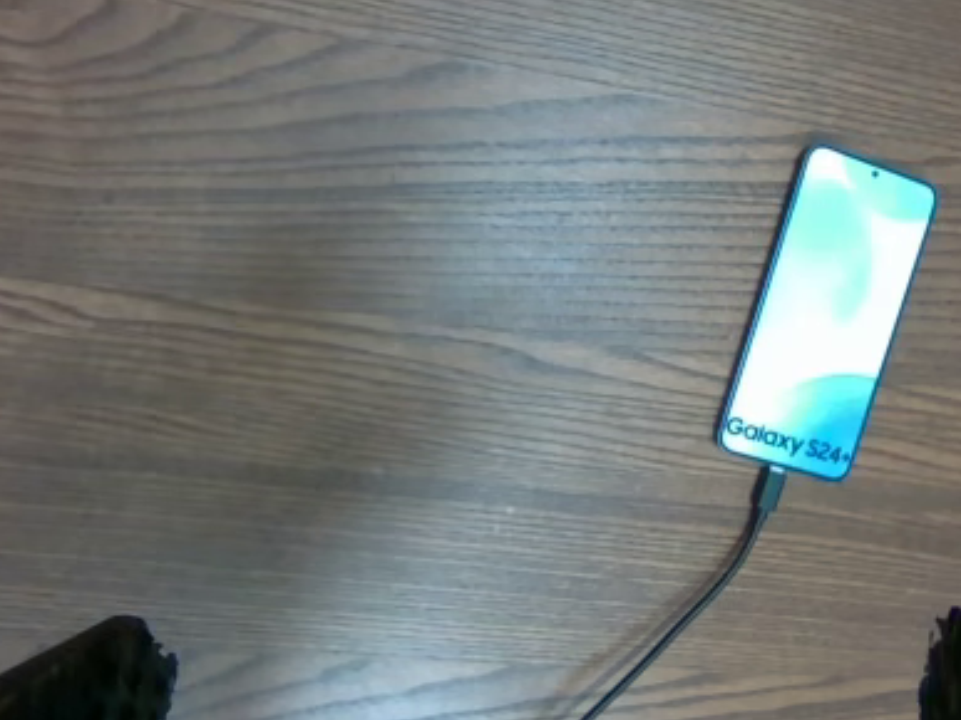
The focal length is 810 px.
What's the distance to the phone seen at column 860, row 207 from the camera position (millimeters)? 398 millimeters
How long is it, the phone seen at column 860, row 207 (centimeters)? 15.6 centimeters
